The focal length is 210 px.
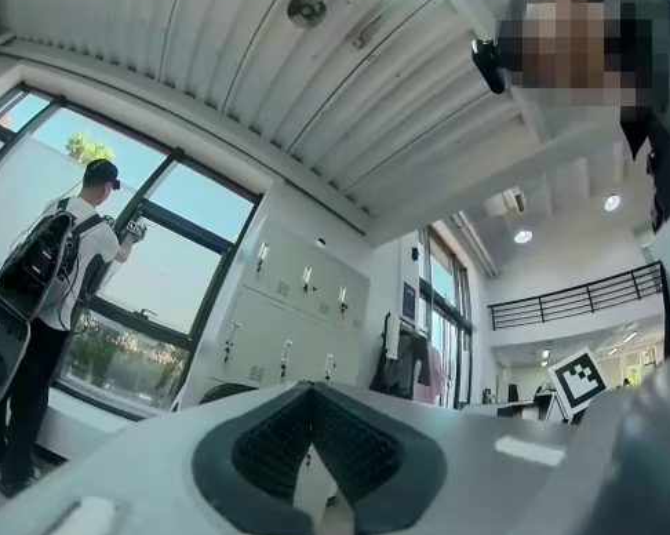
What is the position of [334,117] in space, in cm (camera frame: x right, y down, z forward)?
(2.2, -123.3, 153.1)

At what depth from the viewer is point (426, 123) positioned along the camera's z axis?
56.66 inches

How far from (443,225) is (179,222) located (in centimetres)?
533.8

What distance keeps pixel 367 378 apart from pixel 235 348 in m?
1.527

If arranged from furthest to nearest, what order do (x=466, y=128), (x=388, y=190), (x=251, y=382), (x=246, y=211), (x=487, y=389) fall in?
(x=487, y=389) → (x=388, y=190) → (x=246, y=211) → (x=466, y=128) → (x=251, y=382)

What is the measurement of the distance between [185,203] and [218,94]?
1.009m

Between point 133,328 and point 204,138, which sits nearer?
point 133,328

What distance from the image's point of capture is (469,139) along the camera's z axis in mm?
1455

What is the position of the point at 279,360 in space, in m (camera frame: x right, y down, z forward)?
(-0.267, 0.457, 0.935)

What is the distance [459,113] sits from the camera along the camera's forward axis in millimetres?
1298

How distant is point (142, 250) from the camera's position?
3.833 ft

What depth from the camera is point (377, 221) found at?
2437 mm

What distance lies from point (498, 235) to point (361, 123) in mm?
6162

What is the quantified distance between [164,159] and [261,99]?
1029mm

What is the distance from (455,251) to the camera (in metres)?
5.693

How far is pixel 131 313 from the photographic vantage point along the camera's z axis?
1014 mm

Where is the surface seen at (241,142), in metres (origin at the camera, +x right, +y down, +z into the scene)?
(-0.792, -1.124, 1.590)

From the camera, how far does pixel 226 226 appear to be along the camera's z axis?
170.3cm

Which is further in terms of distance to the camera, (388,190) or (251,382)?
(388,190)

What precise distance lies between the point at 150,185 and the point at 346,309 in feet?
5.943

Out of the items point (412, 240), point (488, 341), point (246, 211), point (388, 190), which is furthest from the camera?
point (488, 341)

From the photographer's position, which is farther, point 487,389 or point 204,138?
point 487,389

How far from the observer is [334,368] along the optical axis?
1.143 metres
